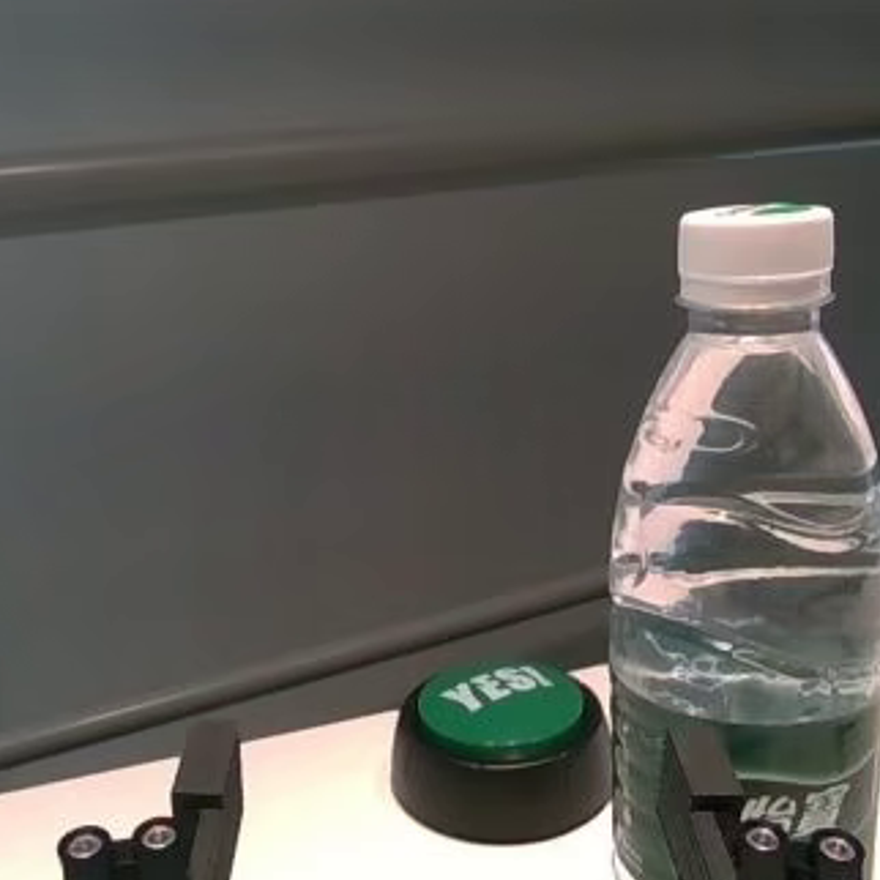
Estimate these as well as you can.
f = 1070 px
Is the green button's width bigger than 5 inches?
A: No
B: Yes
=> A
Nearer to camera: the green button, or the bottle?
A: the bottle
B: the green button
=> A
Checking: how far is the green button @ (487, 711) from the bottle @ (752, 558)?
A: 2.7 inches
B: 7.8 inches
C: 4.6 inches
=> B
